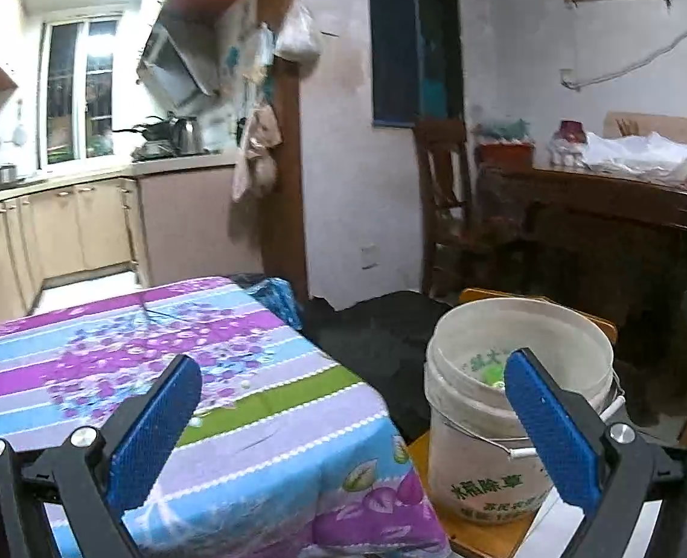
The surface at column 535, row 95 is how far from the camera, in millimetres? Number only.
1757

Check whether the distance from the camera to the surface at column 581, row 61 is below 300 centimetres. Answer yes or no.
yes

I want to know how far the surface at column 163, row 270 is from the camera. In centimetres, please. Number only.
139.7

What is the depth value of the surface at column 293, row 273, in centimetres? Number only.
151.3

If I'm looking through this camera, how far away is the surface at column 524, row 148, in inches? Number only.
68.5

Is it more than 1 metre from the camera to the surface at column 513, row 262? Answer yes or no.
yes

